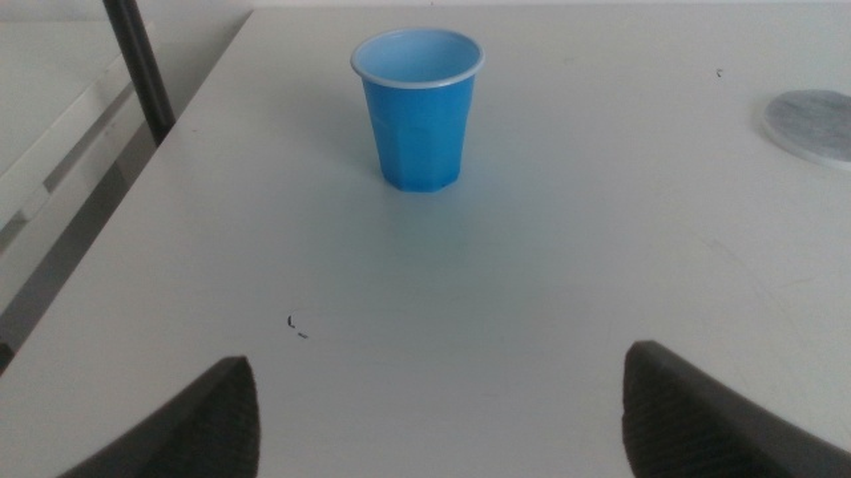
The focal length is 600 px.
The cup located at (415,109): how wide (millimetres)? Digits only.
60

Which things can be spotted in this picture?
A blue cup, a grey disc, a white tabletop, a black pole and dark gripper fingers.

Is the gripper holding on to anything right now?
No, its two dark fingers are open and nothing is between their tips.

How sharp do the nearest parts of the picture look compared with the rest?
The gripper fingers up close are blurry, while the things farther back look sharper.

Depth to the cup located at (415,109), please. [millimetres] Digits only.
326

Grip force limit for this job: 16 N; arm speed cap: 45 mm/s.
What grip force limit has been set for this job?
16 N

